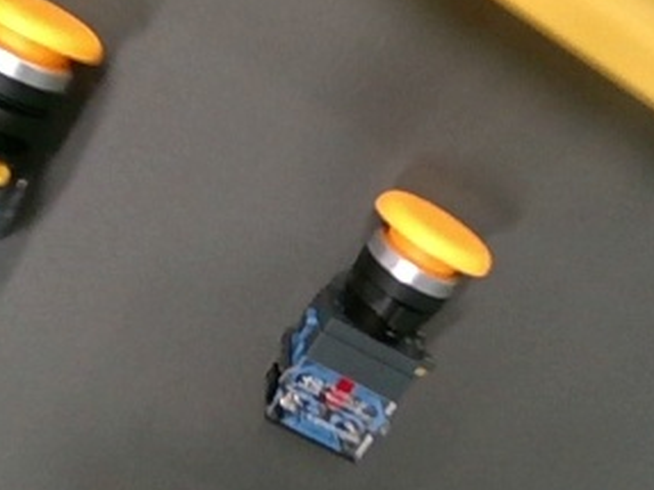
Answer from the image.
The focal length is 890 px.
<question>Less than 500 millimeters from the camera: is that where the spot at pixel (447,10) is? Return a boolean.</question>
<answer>true</answer>
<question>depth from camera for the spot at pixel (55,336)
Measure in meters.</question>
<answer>Depth: 0.283 meters.</answer>
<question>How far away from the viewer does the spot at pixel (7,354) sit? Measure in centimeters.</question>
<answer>28.3 centimeters or so.</answer>
